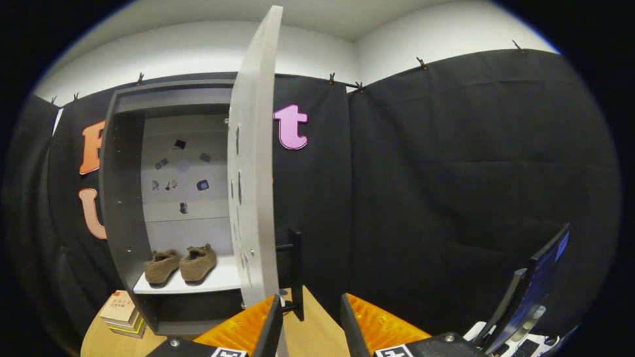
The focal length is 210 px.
The shelf located at (225, 281) or the spot at pixel (464, 274), which one's closer? Reply in plain English.
The shelf located at (225, 281), I think.

depth of the spot at pixel (195, 276)
Reply in plain English.
Maybe 0.465 m.

How much distance separates the camera from the spot at pixel (378, 251)? Reply in plain English.
That's 0.996 m.

the camera and the spot at pixel (309, 328) more than 0.2 m apart? Write 1 for yes and 0 for no.
1

Would you say the spot at pixel (137, 263) or the spot at pixel (317, 310) is farther from the camera? Reply in plain English.
I think the spot at pixel (317, 310).

